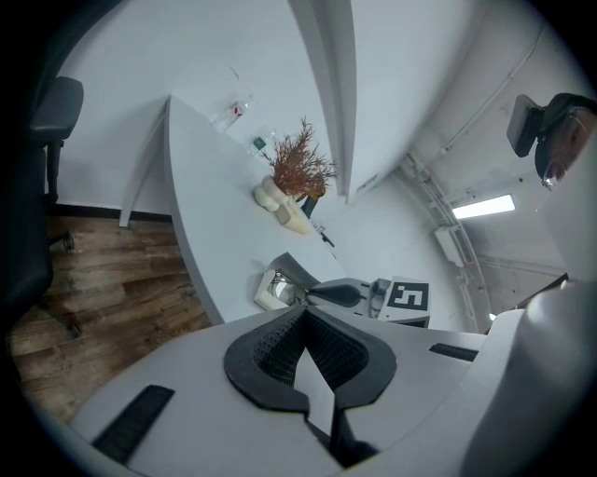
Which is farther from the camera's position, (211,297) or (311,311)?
(211,297)

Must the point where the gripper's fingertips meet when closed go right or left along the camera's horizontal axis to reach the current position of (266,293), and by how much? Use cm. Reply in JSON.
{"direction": "left", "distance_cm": 5.6}

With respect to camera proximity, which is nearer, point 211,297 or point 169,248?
point 211,297

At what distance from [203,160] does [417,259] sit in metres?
4.046

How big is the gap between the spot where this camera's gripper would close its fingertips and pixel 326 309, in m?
0.015

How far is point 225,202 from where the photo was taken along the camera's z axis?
26.7 centimetres

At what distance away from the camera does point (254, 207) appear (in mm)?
379

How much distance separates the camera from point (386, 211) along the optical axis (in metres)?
3.078

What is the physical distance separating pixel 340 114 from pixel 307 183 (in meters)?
0.943

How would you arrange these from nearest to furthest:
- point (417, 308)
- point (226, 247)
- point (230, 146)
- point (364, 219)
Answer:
point (417, 308), point (226, 247), point (230, 146), point (364, 219)

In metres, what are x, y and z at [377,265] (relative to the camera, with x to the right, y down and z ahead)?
(1.833, 0.699, 3.133)

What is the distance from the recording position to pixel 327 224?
11.500 feet

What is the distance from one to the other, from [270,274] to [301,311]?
128 mm

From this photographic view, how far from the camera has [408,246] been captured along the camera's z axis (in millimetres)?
2916

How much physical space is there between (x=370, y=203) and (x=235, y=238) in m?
3.568

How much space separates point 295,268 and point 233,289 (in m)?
0.118

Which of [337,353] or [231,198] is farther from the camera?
[231,198]

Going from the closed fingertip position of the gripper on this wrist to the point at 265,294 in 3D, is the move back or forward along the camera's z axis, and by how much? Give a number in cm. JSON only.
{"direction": "forward", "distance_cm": 7.3}

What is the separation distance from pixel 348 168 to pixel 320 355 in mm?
1874

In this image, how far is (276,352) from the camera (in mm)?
66

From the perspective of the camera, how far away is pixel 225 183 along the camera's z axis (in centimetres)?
31.1

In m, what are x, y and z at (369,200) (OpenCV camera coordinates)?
(1.676, -0.891, 3.199)

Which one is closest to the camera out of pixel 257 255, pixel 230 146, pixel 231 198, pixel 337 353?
pixel 337 353

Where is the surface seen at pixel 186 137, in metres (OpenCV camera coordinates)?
(-0.290, -0.252, 0.252)

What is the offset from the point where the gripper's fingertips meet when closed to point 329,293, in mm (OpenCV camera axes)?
(44, 50, 133)

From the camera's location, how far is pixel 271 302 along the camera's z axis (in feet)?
0.607

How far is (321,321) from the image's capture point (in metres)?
0.085
